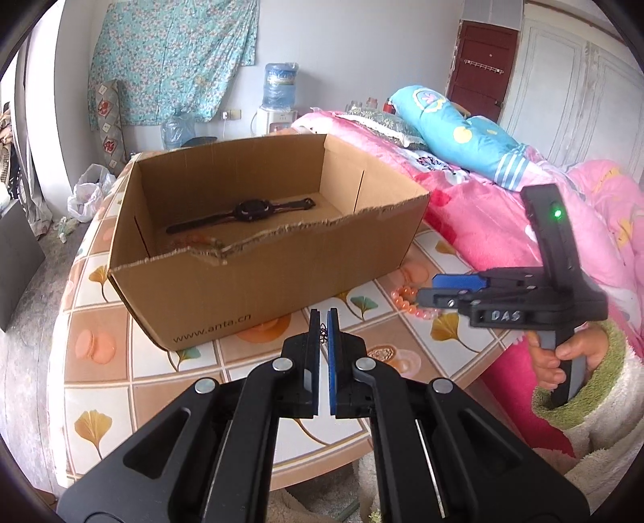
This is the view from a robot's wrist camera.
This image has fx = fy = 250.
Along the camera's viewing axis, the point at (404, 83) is 206.8 centimetres out.
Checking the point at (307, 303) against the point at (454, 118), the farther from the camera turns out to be the point at (454, 118).
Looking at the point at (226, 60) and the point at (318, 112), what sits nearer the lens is the point at (318, 112).
